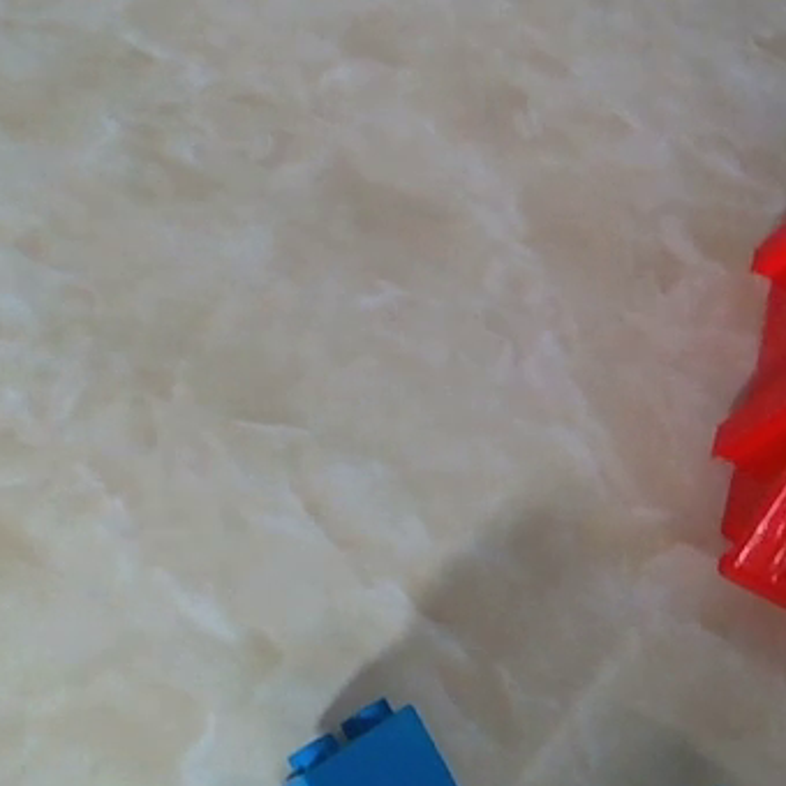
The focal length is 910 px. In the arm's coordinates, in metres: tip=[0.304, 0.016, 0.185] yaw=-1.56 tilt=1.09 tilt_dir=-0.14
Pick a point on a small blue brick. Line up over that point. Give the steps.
Small blue brick: at (389, 766)
Where the gripper would land: (192, 774)
Offset right in the image: about 0.043 m
Offset up in the image: about 0.001 m
Image right, in the arm's axes = (cos(yaw), sin(yaw)) = (cos(-1.56), sin(-1.56)) = (0.011, -1.000)
Image up, in the arm's axes = (-sin(yaw), cos(yaw)) = (1.000, 0.011)
Move = offset right * image right + offset up * image up = 0.043 * (0.011, -1.000) + 0.001 * (1.000, 0.011) = (0.001, -0.043) m
New position = tip + move = (0.304, 0.016) + (0.001, -0.043) = (0.305, -0.027) m
Length of the move = sqrt(0.001^2 + (-0.043)^2) = 0.043 m
Lined up before the move (within 0.02 m)? 0.043 >= 0.02, so no
